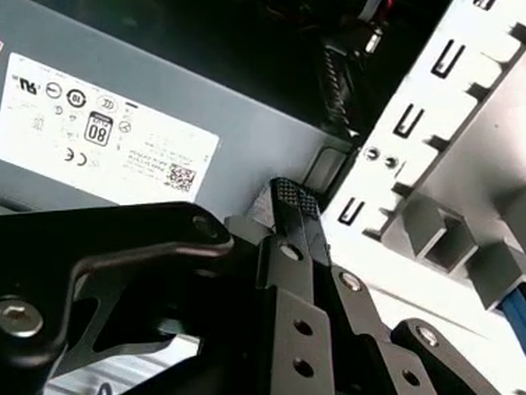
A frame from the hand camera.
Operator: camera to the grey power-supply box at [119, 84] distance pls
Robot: 0.192 m.
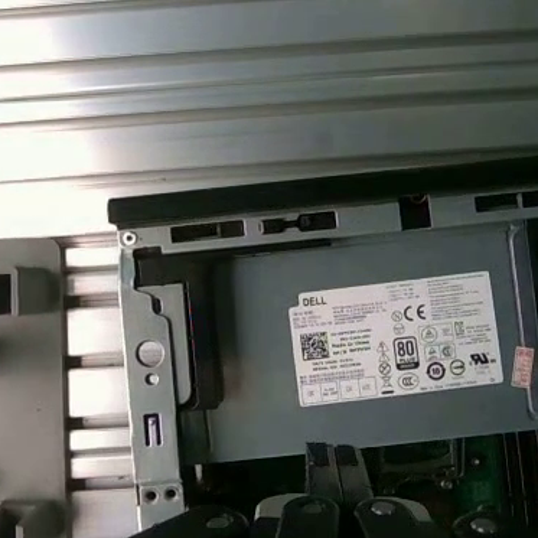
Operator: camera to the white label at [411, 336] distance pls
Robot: 0.215 m.
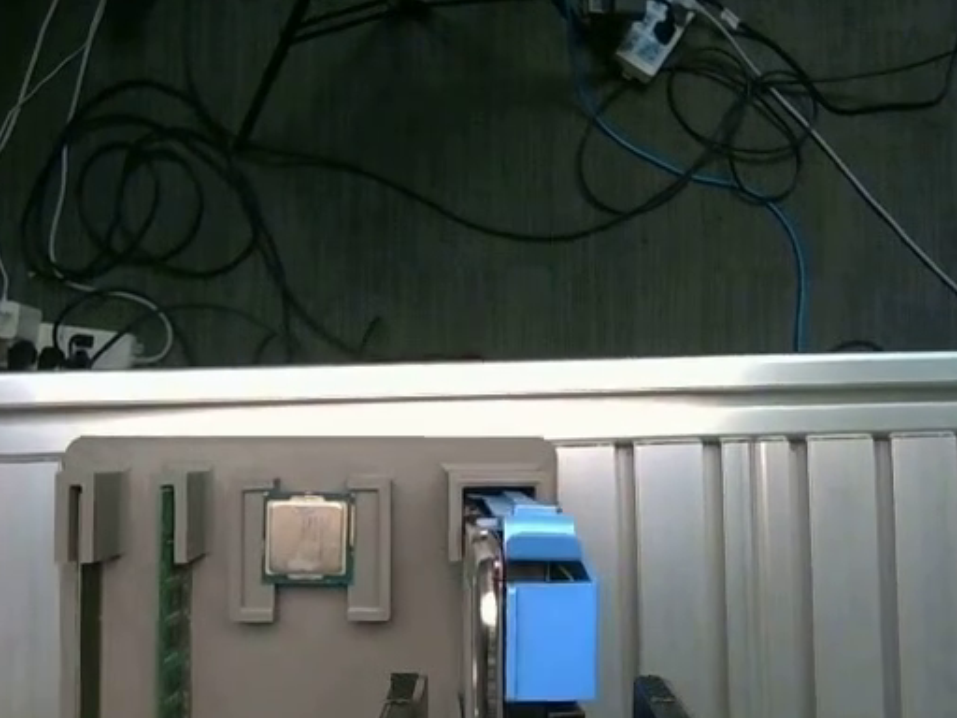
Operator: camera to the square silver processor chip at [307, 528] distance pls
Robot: 0.298 m.
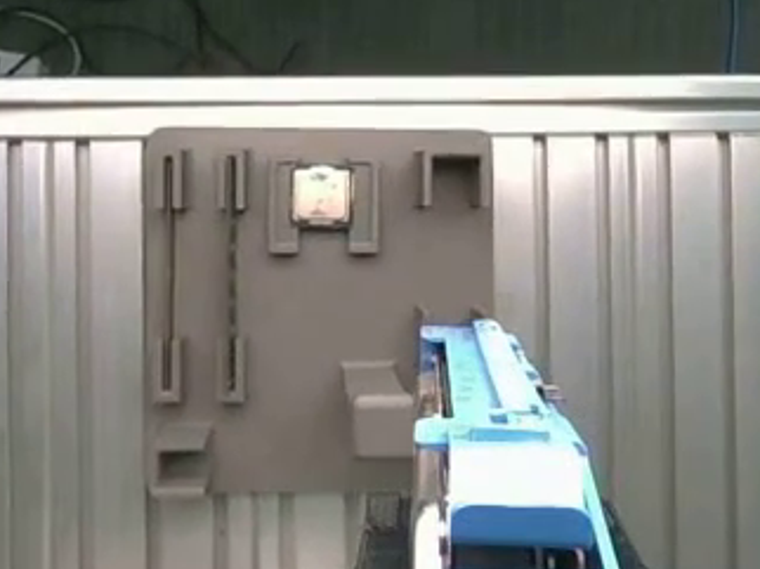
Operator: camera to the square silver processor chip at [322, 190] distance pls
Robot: 0.550 m.
